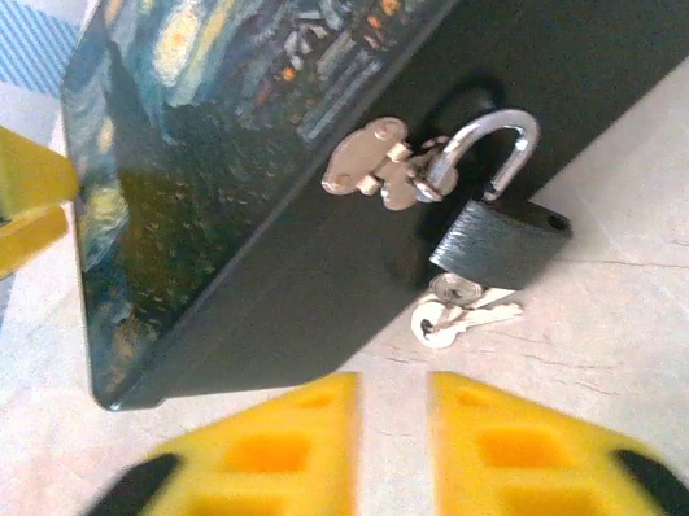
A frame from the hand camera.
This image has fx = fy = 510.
After a 90-degree clockwise rotation of the image, is the padlock at pixel (496,244) positioned above or below the silvery clasp at pixel (366,158)?

below

If the padlock at pixel (496,244) slides left in the image, does the sideways gap between it and the silvery clasp at pixel (366,158) get smaller?

yes

Would an on-camera flash light the key at pixel (467,313) more strongly than the silvery clasp at pixel (366,158)?

no

Sweeping a ruler's edge top-to-bottom across the picture, which object does it meet first, the padlock at pixel (496,244) or the silvery clasp at pixel (366,158)?

the silvery clasp

